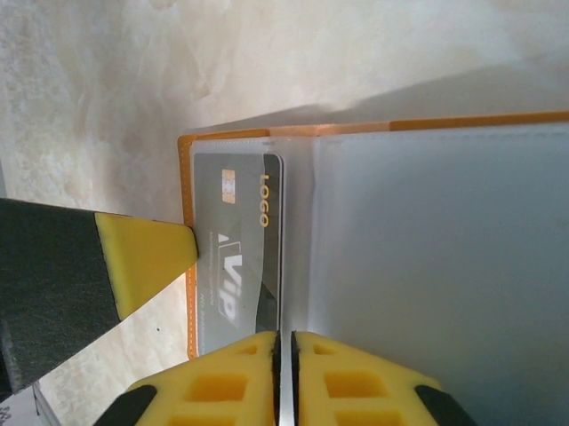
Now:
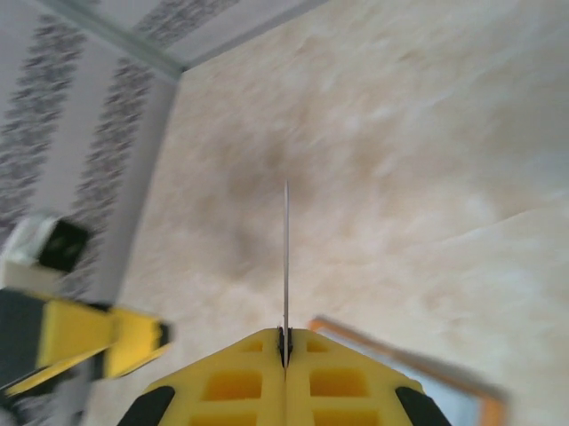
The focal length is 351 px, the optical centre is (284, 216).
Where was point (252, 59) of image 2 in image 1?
out of view
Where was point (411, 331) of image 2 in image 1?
[365, 33]
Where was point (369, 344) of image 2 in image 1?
[279, 127]
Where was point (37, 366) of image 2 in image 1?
moved
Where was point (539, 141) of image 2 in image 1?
out of view
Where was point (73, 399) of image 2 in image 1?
hidden
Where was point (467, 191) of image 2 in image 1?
out of view
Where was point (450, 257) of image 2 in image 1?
out of view
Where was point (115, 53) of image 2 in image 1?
out of view
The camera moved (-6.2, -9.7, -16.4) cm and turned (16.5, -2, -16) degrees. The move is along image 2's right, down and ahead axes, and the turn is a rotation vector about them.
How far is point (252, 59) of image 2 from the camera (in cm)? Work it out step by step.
Same point in image 1: out of view, so can't triangulate
Depth by eye ≈ 52.0 cm
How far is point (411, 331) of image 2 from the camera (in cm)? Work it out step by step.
Same point in image 1: (365, 33)
Lens distortion: small
With the camera's turn undone = (365, 33) rotated by (-16.5, 2, 16) degrees = (401, 173)
Shift in y = 173 − 331 = -158 px
Pixels from centre = 173 − 216 = -43 px
Depth = (focal length × move down − pixels from centre × move ahead) / shift = (351 × (-9.7) − (-43) × (-16.4)) / (-158) = (-3404.7 − 705.2) / (-158) = -4109.9 / (-158) = 26.0 cm
